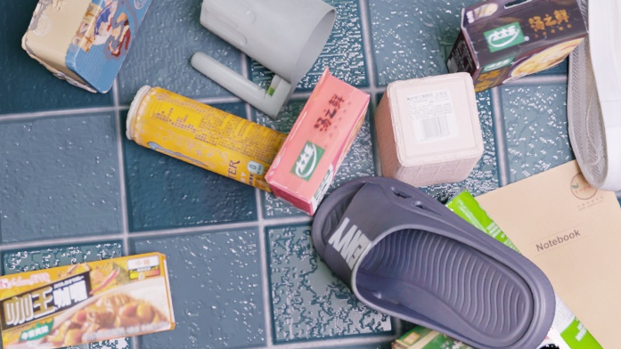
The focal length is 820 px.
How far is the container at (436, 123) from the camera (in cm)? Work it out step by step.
Edge pixels: (430, 76), (430, 186)
Physical size ≈ 10.4 cm
Apparent size = 186 - 76 = 110 px
Depth = focal length × physical size / apparent size = 820 × 10.4 / 110 = 77.5 cm
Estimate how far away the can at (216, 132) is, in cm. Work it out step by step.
Edge pixels: (129, 108), (272, 160)
Physical size ≈ 14.5 cm
Apparent size = √((272 - 129)² + (160 - 108)²) = 152 px
Depth = focal length × physical size / apparent size = 820 × 14.5 / 152 = 78.2 cm
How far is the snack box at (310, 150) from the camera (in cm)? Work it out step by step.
Edge pixels: (351, 85), (286, 201)
Physical size ≈ 12.2 cm
Apparent size = √((351 - 286)² + (201 - 85)²) = 133 px
Depth = focal length × physical size / apparent size = 820 × 12.2 / 133 = 75.2 cm
